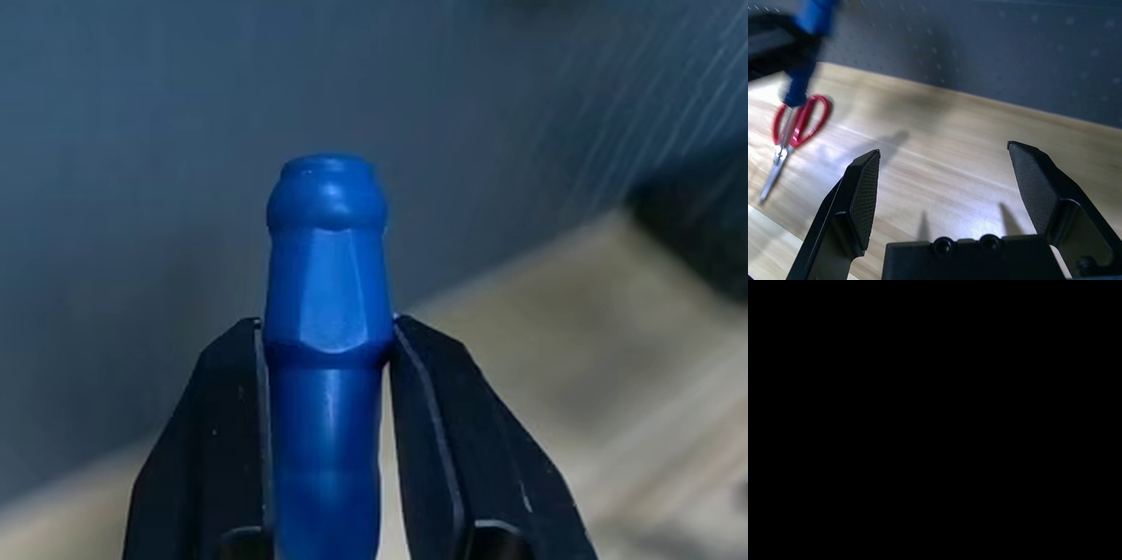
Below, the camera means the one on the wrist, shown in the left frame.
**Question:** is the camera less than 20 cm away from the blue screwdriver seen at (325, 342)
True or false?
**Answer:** true

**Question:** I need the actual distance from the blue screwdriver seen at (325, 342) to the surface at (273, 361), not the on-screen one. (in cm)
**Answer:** approx. 0.9 cm

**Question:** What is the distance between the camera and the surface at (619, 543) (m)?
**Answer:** approx. 0.295 m

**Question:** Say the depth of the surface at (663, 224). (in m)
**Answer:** approx. 0.420 m

